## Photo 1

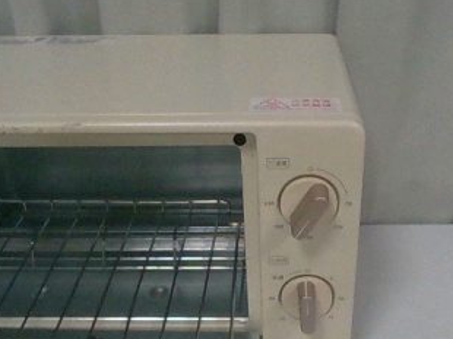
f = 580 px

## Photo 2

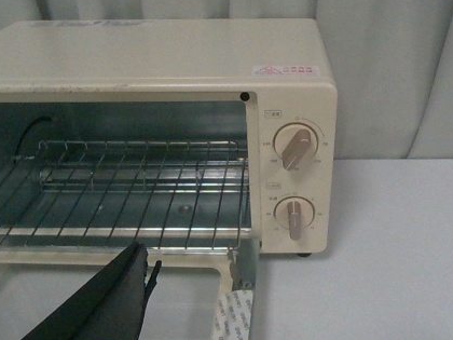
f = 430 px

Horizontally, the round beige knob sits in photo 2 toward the right.
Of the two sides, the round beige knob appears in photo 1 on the right.
